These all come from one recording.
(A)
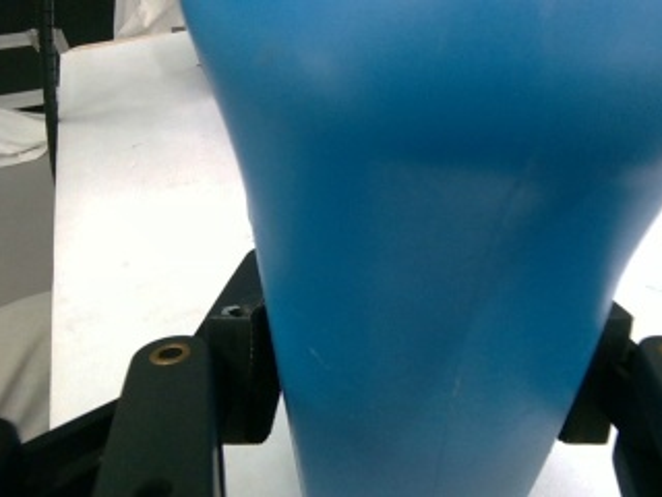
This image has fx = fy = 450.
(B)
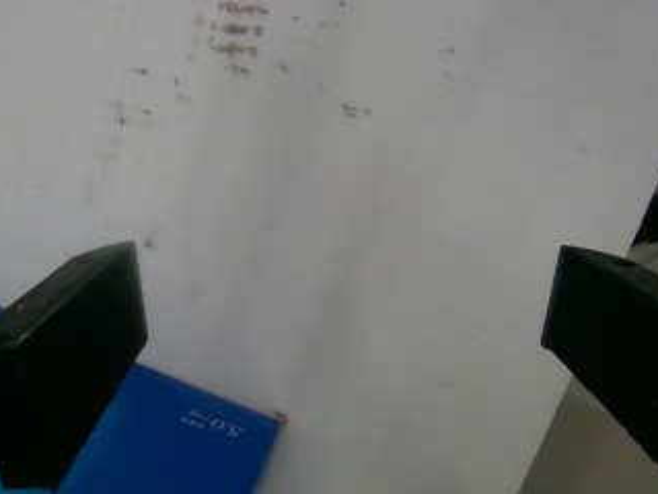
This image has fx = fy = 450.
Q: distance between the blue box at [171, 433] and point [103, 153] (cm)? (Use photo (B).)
16.9 cm

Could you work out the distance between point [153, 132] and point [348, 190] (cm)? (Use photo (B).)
12.1 cm

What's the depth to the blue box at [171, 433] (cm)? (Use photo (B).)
23.2 cm

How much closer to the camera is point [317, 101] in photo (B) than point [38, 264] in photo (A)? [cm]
103.1 cm

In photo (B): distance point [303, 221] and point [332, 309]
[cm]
5.4 cm

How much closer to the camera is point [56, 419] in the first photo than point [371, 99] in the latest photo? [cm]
3.8 cm

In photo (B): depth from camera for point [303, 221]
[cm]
25.5 cm

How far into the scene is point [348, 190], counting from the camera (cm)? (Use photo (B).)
25.1 cm

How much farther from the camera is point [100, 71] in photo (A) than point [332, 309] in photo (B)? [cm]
24.5 cm

